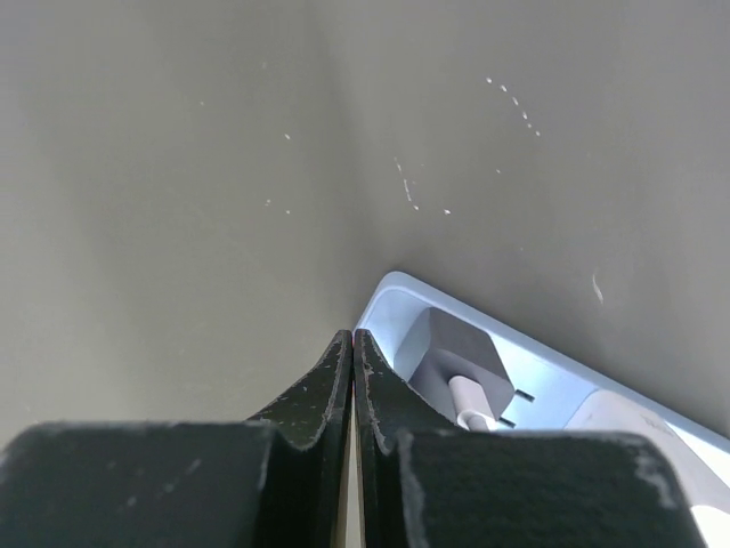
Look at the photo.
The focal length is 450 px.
**Question:** From the viewpoint of this shot, is the plug at <451, 348> under 3.5 inches away?
Options: No | Yes
**Answer:** No

**Question:** the camera and the blue tray at <548, 365> less than 3.6 inches apart?
Options: No | Yes
**Answer:** No

**Question:** What's the distance to the spot at <432, 413> from the camera position?
Options: 2 inches | 1 inch | 3 inches
**Answer:** 3 inches

**Question:** Please estimate how far the plug at <451, 348> lies from the spot at <364, 352>. No need to be exact.
**Answer:** 1 inch

**Question:** In this image, which is closer: the spot at <593, 262> or the spot at <364, 352>?
Options: the spot at <593, 262> | the spot at <364, 352>
**Answer:** the spot at <364, 352>

